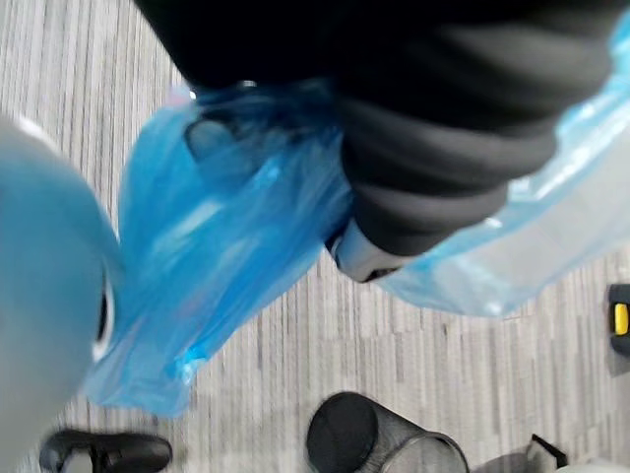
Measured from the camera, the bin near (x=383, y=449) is 52.0 cm away.
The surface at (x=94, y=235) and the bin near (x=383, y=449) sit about 58.4 cm from each other.
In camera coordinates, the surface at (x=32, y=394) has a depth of 8.7 cm.
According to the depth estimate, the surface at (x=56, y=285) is 8.5 cm from the camera.
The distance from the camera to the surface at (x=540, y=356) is 107.8 cm.
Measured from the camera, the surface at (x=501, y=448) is 93.1 cm away.
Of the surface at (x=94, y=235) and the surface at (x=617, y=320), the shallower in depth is the surface at (x=94, y=235).
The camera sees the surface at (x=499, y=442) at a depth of 92.8 cm.
